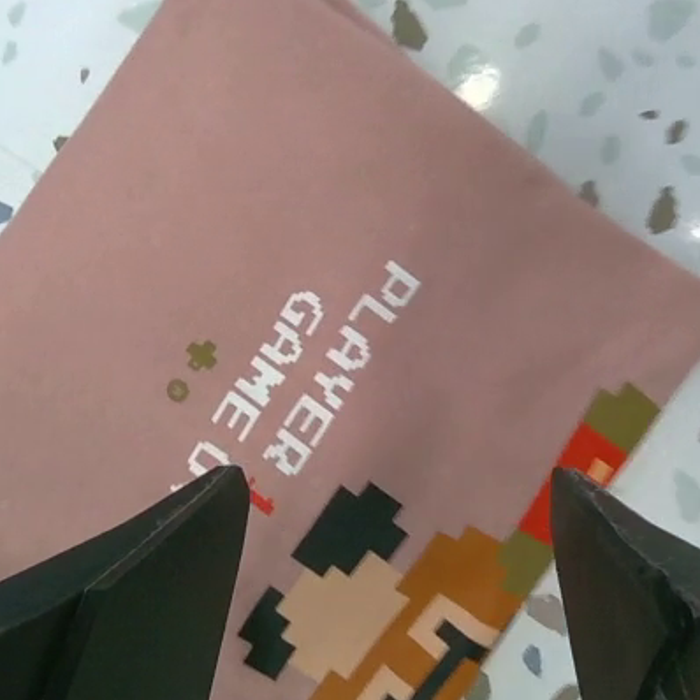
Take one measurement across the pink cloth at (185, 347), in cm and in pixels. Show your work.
Physical size ≈ 19.1 cm
Opposite edges: (12, 221), (455, 543)
Size in pixels = sqrt((455 - 12)^2 + (543 - 221)^2) = 548 px
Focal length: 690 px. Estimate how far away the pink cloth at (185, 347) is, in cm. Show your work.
Distance from the camera = focal length * physical size / size in pixels = 690 * 19.1 / 548 = 24.0 cm
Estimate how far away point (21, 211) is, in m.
0.24
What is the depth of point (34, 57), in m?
0.25
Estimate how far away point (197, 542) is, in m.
0.12
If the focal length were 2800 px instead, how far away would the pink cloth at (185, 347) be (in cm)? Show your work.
Distance from the camera = focal length * physical size / size in pixels = 2800 * 19.1 / 548 = 97.6 cm
